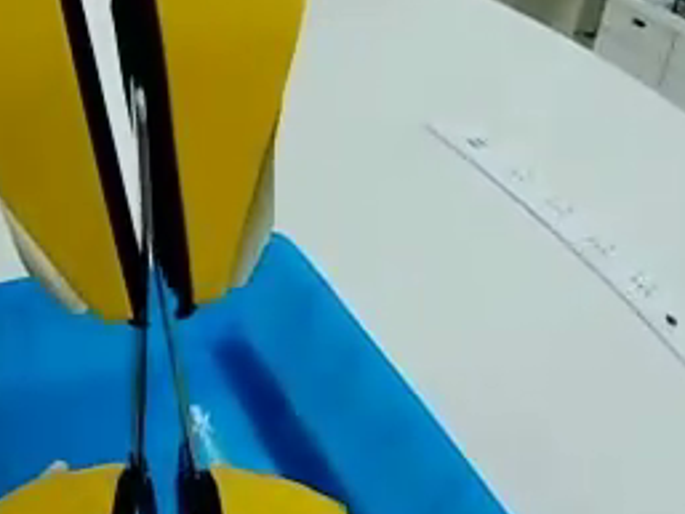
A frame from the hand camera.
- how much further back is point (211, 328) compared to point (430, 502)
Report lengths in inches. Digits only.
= 2.3
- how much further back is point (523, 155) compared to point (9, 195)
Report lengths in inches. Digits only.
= 15.0
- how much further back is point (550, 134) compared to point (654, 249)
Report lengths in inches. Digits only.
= 4.4
